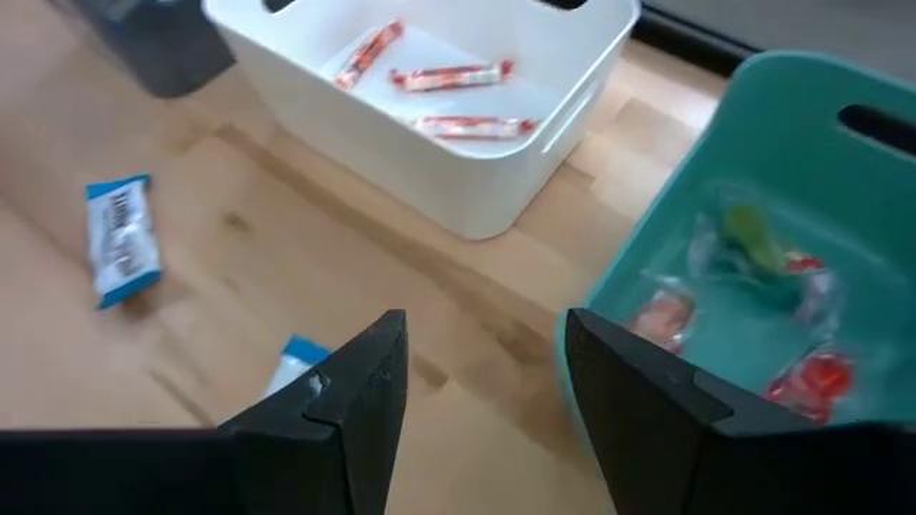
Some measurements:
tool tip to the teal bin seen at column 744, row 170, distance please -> Distance is 8.6 inches.
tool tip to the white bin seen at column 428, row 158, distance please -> Distance is 4.5 inches.
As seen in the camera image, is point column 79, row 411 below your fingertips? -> Yes.
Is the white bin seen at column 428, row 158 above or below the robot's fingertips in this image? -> In the image, the white bin seen at column 428, row 158 is above the robot's fingertips.
